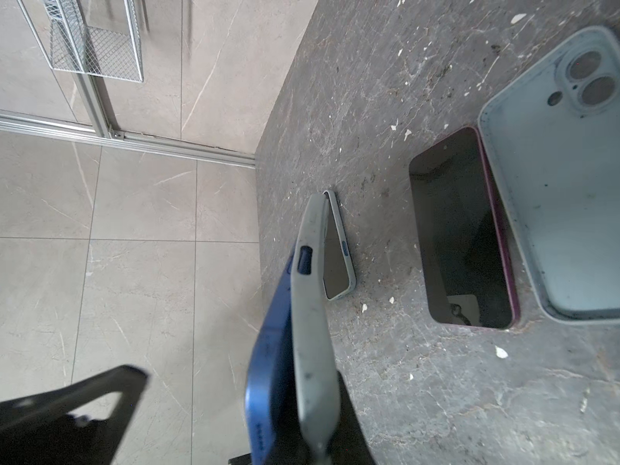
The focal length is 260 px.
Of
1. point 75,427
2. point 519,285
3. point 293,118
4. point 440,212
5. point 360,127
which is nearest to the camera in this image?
point 75,427

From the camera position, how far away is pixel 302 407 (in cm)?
6.1

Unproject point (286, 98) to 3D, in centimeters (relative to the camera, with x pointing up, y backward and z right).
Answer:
(29.4, -61.1, -5.5)

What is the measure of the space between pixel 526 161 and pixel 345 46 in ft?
1.05

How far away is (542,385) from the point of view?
0.16 m

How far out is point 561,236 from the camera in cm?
15.5

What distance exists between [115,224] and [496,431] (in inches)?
34.67

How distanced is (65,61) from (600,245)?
713mm

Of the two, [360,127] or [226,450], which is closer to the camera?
[360,127]

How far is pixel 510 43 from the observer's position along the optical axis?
185 mm

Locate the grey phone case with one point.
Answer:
[314, 321]

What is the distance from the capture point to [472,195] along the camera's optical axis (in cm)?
19.9

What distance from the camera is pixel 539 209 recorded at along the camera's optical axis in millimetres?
165

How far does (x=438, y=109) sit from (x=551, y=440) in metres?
0.24

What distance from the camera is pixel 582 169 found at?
14.7 cm

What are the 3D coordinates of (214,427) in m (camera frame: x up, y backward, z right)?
(-0.483, -0.694, -0.251)

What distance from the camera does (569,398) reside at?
0.15 metres

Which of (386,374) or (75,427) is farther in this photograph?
(386,374)
